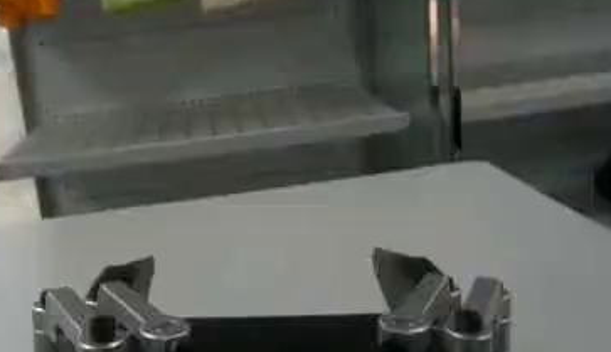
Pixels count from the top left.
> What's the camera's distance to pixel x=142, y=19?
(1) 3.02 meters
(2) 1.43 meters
(2) 1.43 meters
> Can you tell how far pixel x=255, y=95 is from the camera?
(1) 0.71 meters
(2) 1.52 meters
(2) 1.52 meters
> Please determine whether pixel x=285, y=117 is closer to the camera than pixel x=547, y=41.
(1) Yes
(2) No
(1) Yes
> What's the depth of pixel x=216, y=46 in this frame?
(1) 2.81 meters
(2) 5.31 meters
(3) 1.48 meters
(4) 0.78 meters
(3) 1.48 meters
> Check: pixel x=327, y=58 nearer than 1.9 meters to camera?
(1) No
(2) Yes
(2) Yes
